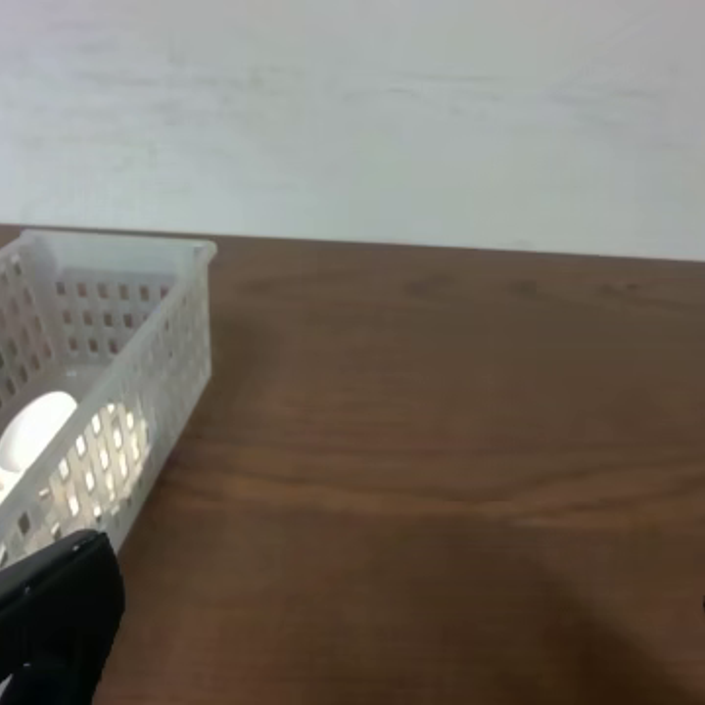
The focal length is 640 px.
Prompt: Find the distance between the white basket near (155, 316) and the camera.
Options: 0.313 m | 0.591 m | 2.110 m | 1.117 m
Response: 0.313 m

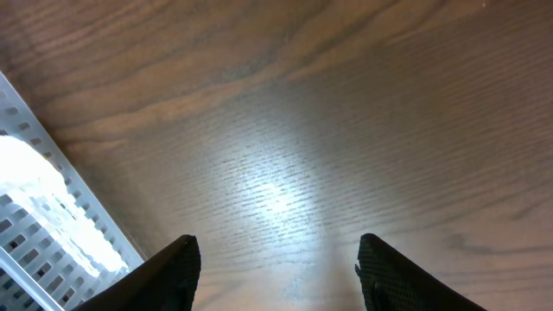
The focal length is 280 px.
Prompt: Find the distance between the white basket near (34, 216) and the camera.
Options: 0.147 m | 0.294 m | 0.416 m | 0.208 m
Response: 0.208 m

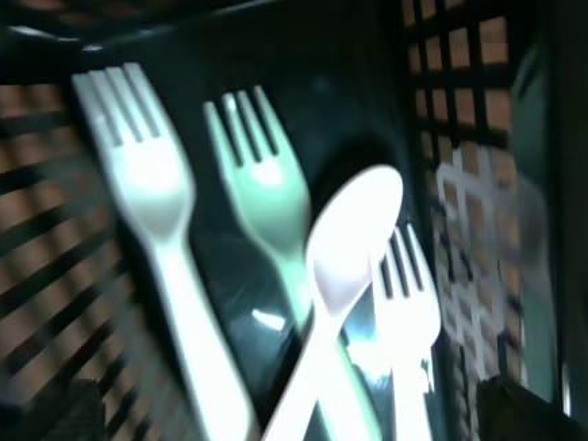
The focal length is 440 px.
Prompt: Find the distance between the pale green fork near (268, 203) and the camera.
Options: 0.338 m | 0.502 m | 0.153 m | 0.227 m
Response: 0.153 m

